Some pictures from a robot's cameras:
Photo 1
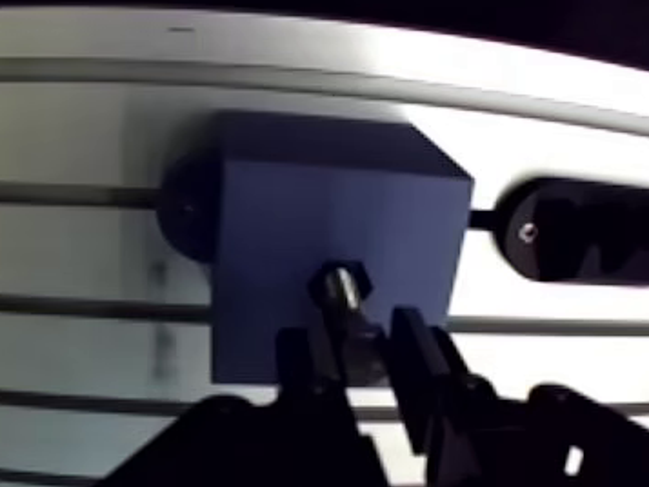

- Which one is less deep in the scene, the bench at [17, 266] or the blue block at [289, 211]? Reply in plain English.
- Depth-wise, of the bench at [17, 266] and the blue block at [289, 211], the nearer is the blue block.
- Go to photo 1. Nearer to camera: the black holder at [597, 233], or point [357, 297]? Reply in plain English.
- Between the black holder at [597, 233] and point [357, 297], the one more in the foreground is point [357, 297].
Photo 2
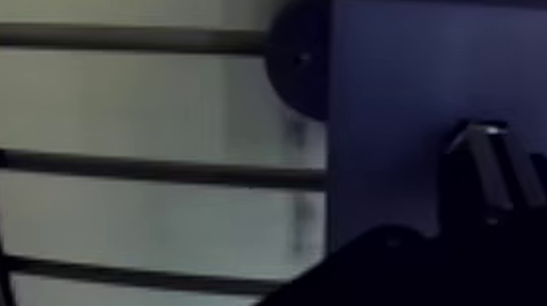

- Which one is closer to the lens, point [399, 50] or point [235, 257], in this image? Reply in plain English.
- In the comparison between point [399, 50] and point [235, 257], the closer to the camera is point [399, 50].
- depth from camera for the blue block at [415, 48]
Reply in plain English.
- The distance from the camera to the blue block at [415, 48] is 16.9 cm.
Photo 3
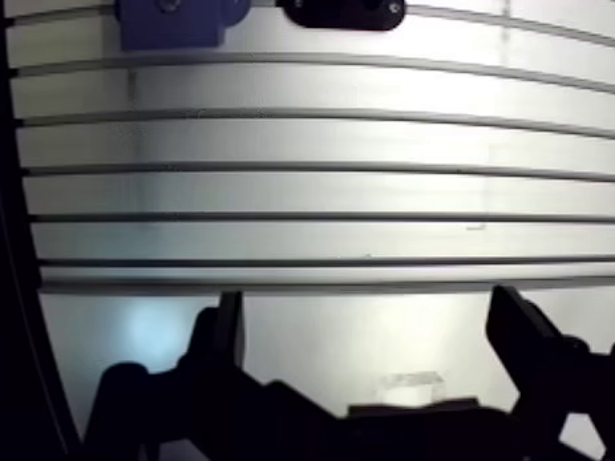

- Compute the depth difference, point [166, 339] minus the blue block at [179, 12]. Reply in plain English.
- Depth-wise, point [166, 339] exceeds the blue block at [179, 12] by 17.9 cm.
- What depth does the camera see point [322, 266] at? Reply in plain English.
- The range from the camera to point [322, 266] is 51.5 cm.
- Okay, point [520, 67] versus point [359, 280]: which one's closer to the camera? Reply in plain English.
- Out of point [520, 67] and point [359, 280], closest to the camera is point [520, 67].
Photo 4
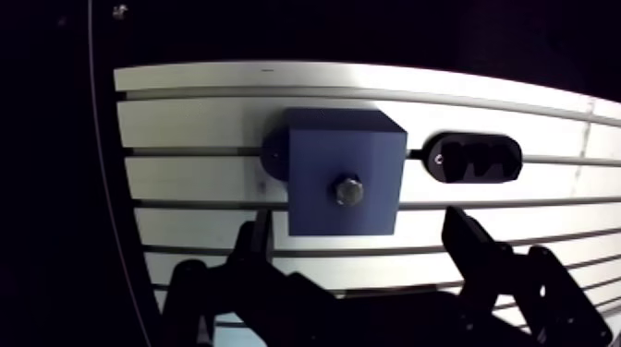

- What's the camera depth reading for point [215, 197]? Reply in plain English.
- Looking through the camera, point [215, 197] is about 30.4 cm away.
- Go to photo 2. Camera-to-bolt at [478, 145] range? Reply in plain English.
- The camera depth at the bolt at [478, 145] is 16.5 cm.
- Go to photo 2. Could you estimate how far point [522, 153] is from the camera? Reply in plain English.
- The distance from the camera to point [522, 153] is 16.2 cm.
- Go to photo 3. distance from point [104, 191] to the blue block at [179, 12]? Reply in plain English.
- The Euclidean distance from point [104, 191] to the blue block at [179, 12] measures 20.2 cm.
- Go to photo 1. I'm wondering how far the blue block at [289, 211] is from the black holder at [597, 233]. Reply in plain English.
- The actual distance between the black holder at [597, 233] and the blue block at [289, 211] is close to 13.5 cm.
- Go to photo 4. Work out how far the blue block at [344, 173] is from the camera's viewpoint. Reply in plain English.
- The z-distance from the camera to the blue block at [344, 173] is 22.3 cm.
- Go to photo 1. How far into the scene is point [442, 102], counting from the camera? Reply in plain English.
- The distance between the lens and point [442, 102] is 27.2 cm.
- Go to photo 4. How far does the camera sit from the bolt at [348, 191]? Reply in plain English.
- The picture puts the bolt at [348, 191] at a depth of 22.0 cm.
